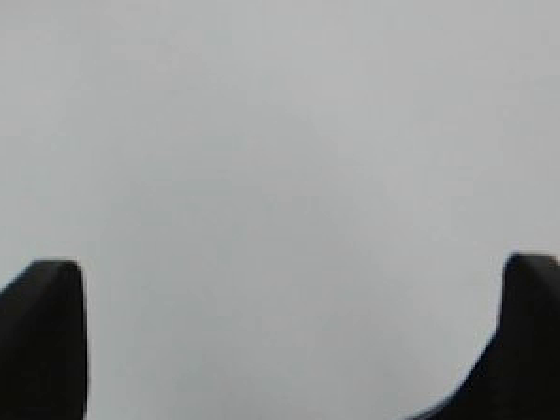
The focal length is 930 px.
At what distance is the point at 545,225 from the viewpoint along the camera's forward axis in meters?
0.409

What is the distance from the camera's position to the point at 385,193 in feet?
1.361

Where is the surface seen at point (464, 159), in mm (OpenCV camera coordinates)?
(84, -23, 422)

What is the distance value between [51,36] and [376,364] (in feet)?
0.725

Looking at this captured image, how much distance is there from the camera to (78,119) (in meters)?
0.433

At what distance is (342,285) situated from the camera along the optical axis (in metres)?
0.397

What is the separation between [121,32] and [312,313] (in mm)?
170

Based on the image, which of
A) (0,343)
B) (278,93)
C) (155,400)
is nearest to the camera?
(0,343)

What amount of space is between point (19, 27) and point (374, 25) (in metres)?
0.176

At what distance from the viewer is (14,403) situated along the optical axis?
0.096m

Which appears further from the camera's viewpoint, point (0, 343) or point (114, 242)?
point (114, 242)

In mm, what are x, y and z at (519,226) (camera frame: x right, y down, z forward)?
(104, 7, 408)

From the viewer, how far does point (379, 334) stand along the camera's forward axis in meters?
0.388

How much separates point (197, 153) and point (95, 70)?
2.71 inches

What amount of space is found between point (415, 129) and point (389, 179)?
1.18 inches

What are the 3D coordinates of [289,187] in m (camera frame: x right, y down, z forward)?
(0.004, -0.010, 0.417)

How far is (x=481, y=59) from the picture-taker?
17.55 inches

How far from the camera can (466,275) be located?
0.399 m

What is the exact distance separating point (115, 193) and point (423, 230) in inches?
5.35

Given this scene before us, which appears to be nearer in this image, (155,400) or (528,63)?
(155,400)

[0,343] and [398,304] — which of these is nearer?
[0,343]

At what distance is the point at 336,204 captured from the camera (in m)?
0.413

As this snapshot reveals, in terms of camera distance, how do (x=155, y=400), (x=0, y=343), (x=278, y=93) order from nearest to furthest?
(x=0, y=343)
(x=155, y=400)
(x=278, y=93)
